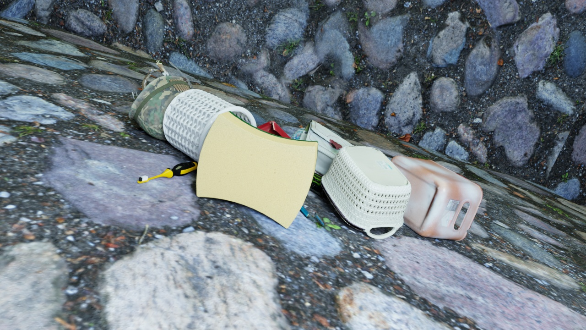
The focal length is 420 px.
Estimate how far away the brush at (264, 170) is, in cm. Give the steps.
Edge pixels: (201, 150), (310, 186)
True size across the view ≈ 25.9 cm
Size in pixels = √((310 − 201)² + (186 − 150)²) = 115 px
Depth = focal length × true size ÷ size in pixels = 420 × 25.9 ÷ 115 = 94.6 cm
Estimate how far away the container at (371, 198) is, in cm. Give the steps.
Edge pixels: (325, 174), (403, 224)
True size across the view ≈ 24.4 cm
Size in pixels = √((403 − 325)² + (224 − 174)²) = 93 px
Depth = focal length × true size ÷ size in pixels = 420 × 24.4 ÷ 93 = 110.2 cm
